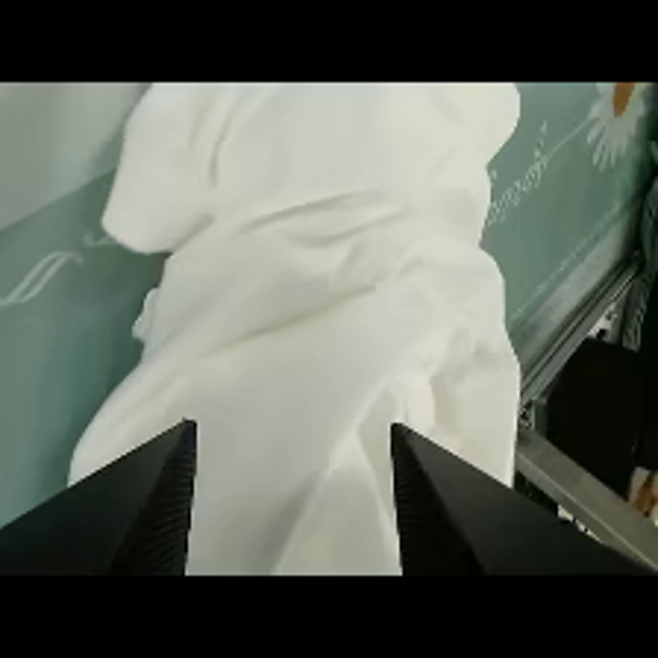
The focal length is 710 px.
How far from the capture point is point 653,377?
1.832ft

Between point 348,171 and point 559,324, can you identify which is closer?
point 348,171

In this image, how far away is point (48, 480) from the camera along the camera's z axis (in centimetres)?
24.3

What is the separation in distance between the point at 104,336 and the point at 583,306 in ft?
1.611

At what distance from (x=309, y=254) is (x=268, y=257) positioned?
0.019 meters

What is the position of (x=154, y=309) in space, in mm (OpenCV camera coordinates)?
(-55, -11, 253)

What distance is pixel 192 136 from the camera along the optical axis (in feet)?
0.797

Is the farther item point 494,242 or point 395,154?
point 494,242

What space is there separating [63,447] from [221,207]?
103 mm

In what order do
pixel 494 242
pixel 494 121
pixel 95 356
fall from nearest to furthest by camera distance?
pixel 95 356 → pixel 494 121 → pixel 494 242

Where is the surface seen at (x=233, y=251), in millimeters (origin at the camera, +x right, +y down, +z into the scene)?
(-28, -34, 268)

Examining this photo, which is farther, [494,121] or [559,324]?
[559,324]

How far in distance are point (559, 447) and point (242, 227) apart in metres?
0.399

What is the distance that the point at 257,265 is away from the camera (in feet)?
0.887

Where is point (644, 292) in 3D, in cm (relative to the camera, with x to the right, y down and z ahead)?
(32.4, -4.6, 67.6)

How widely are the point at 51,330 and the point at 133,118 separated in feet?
0.237

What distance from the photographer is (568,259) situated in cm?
56.0

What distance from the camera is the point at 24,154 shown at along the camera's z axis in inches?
7.99

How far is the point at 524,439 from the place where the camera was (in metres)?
0.534

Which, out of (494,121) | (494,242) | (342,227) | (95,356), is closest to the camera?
(95,356)

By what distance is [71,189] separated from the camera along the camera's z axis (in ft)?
0.713

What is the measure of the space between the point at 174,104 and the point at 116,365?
3.62 inches

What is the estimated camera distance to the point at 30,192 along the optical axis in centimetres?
20.8
